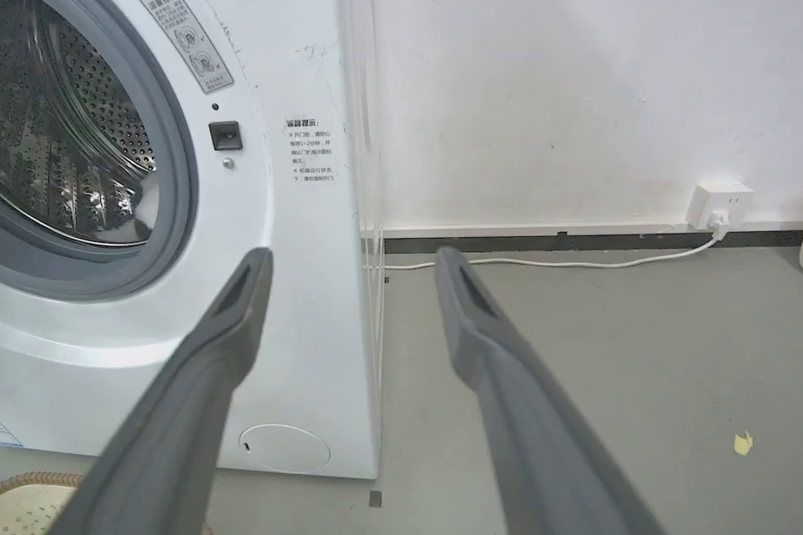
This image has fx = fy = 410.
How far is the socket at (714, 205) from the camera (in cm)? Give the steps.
Actual size ≈ 12.2 cm
Endpoints: (689, 205), (749, 205)
Size in pixels = 749 - 689 = 60 px
Depth = focal length * actual size / size in pixels = 410 * 12.2 / 60 = 83.4 cm
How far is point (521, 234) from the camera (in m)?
0.866
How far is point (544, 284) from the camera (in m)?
0.839
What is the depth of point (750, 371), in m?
0.645
